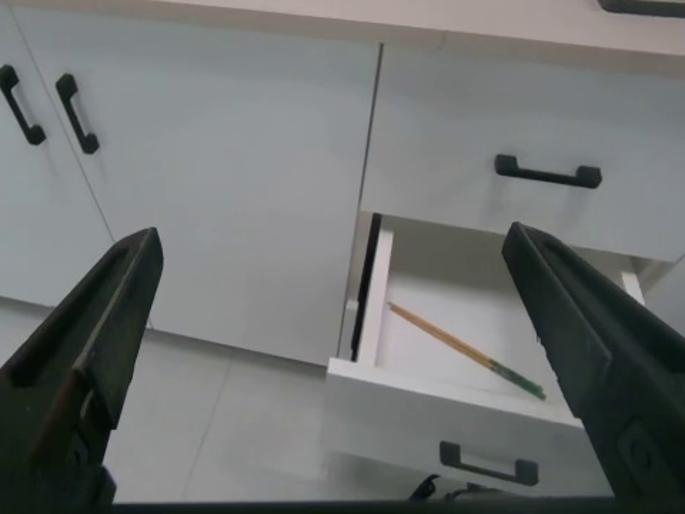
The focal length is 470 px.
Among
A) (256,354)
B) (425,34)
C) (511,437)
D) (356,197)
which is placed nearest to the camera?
(425,34)

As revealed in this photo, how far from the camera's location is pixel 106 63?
1.575 feet

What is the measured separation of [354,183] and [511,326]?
341 mm

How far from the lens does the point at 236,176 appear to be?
1.899 feet

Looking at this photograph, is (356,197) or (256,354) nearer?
(356,197)

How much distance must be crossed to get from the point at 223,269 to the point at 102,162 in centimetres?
23.6

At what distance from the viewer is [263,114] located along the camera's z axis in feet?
1.655

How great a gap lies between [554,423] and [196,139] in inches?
18.90

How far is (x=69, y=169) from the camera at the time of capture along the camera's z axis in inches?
24.08

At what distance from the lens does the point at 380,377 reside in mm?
458

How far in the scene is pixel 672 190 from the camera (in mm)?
502

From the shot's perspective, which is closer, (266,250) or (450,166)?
(450,166)

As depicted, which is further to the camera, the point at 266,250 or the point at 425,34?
the point at 266,250

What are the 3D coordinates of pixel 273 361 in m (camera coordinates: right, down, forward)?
(-0.158, 0.234, 1.042)

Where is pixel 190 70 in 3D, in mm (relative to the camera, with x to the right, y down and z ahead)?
(-159, -194, 474)

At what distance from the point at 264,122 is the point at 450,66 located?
200 millimetres

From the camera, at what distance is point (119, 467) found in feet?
2.868

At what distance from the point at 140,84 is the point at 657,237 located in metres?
0.597

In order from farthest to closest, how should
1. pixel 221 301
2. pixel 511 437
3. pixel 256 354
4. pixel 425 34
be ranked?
pixel 256 354 > pixel 221 301 > pixel 511 437 > pixel 425 34

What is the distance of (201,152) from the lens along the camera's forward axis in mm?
556

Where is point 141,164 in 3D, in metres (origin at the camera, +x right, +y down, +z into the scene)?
(-0.261, -0.121, 0.587)

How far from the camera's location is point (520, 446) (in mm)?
490

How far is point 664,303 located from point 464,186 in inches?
12.69
